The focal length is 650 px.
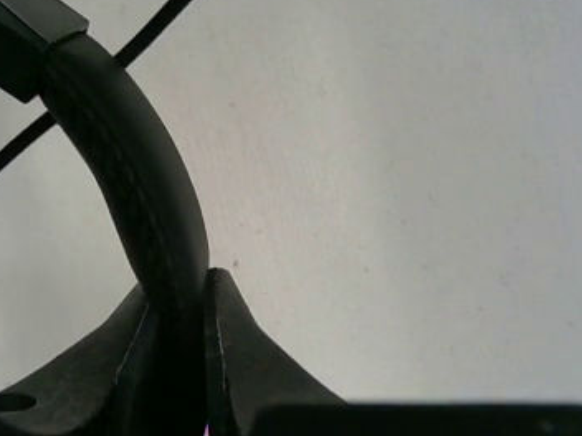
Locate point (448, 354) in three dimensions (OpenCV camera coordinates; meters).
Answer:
(0.095, 0.083, 0.409)

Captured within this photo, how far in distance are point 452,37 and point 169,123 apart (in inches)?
6.87

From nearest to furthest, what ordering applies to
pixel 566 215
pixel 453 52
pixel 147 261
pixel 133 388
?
pixel 133 388, pixel 147 261, pixel 453 52, pixel 566 215

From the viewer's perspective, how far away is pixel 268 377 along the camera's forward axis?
0.297 feet

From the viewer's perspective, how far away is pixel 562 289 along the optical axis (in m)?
0.434

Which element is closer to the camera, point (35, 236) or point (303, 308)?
point (35, 236)

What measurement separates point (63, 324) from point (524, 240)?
281 millimetres

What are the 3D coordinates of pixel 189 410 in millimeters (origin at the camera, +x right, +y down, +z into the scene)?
(-19, 35, 118)

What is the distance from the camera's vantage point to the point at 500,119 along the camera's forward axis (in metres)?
0.405

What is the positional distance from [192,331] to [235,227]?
0.240 metres

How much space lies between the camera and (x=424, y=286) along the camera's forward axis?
1.308 ft

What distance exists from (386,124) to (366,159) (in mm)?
23

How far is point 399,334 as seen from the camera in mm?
396

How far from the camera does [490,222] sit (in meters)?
0.410

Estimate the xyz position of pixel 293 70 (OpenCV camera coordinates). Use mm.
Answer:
(1, -81, 356)

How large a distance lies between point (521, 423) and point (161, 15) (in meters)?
0.320

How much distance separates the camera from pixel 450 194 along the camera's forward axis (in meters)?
0.398

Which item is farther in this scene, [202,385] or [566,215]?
[566,215]

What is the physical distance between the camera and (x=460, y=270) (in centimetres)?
40.6

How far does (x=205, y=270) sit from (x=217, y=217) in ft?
0.766

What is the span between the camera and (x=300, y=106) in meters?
0.360

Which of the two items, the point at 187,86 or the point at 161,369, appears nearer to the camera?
the point at 161,369

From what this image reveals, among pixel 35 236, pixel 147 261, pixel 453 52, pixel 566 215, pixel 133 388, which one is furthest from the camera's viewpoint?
pixel 566 215
